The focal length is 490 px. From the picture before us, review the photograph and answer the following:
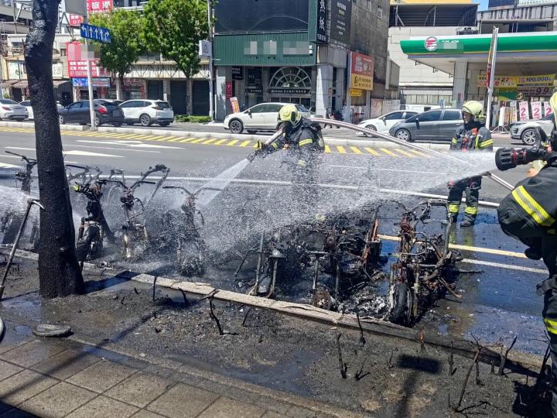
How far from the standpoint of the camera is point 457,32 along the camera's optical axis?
38.0 metres

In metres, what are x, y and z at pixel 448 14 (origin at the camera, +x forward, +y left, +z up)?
(48.96, -17.22, 19.72)

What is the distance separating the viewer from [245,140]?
66.6 ft

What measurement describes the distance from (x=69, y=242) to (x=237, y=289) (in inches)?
66.2

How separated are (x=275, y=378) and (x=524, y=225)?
79.7 inches

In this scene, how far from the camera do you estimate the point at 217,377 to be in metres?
3.41

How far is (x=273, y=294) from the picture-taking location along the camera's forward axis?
15.8ft

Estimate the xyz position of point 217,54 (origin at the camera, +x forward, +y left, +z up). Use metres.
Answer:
(33.56, 4.07, 10.42)

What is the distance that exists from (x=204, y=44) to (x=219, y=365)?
91.7ft

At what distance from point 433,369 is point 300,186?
4.14m

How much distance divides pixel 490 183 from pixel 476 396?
28.4 ft

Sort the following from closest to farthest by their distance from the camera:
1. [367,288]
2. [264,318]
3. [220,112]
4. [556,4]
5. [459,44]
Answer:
[264,318] → [367,288] → [459,44] → [220,112] → [556,4]

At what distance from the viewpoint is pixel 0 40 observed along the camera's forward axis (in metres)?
53.2

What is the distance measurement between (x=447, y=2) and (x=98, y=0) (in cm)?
3258

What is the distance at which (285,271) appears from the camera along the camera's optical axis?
17.3 ft

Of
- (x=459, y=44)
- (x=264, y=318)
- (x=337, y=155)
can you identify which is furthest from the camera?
(x=459, y=44)

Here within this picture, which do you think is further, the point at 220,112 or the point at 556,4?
the point at 556,4

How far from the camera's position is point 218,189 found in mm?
6575

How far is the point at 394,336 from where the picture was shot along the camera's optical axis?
391 centimetres

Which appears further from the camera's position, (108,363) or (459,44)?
(459,44)

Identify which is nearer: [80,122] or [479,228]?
[479,228]

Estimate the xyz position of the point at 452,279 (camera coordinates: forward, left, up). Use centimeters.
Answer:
(539, -195, -78)

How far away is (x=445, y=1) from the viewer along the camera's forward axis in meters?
48.7
